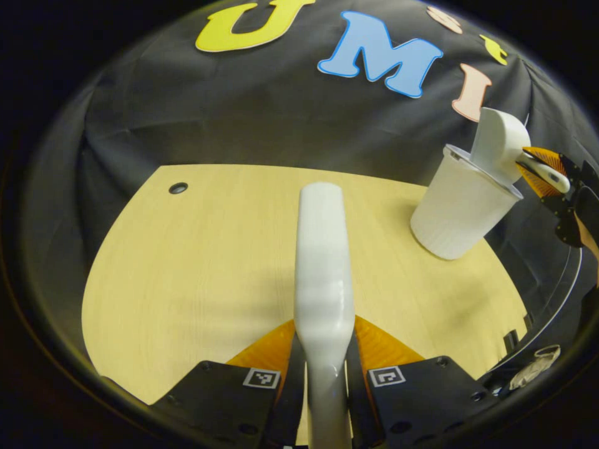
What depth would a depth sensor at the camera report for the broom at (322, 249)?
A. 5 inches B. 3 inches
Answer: A
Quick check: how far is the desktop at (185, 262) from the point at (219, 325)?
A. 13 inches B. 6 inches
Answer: B
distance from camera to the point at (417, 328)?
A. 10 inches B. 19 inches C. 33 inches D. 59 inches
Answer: A
